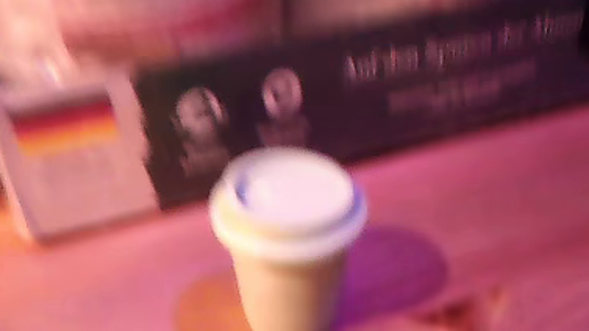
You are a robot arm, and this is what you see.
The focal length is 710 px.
**Question:** What would you say the width of the coffee cup near (288, 213) is? A rough figure will do. Don't use digits.
**Answer:** Three centimetres.

**Question:** Where along the depth axis is the coffee cup near (288, 213), counting from the camera? A rough figure will do. Don't use digits.
**Answer:** Sixteen centimetres.

**Question:** how long is the thing, the coffee cup near (288, 213)
A rough figure will do. Don't use digits.
**Answer:** Five centimetres.

